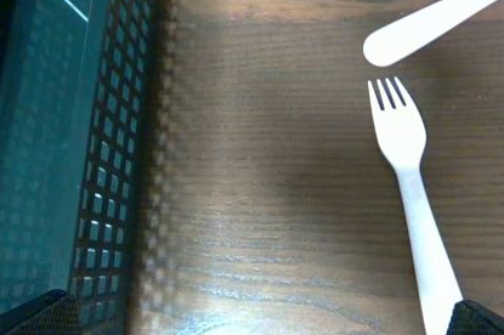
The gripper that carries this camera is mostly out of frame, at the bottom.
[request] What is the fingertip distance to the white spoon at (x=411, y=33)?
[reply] The white spoon at (x=411, y=33) lies roughly 20.5 centimeters from the fingertips.
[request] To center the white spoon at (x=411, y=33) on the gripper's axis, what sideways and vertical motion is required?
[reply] The in-plane displacement from the gripper axis to the white spoon at (x=411, y=33) amounts to 8.8 centimeters to the right and 5.5 centimeters up.
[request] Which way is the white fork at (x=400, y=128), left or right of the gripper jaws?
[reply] With respect to the fingers, the white fork at (x=400, y=128) is located on the right.
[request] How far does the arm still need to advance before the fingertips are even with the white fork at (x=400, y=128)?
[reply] For the fingertips to be even with the white fork at (x=400, y=128), the arm must advance 13.6 centimeters.
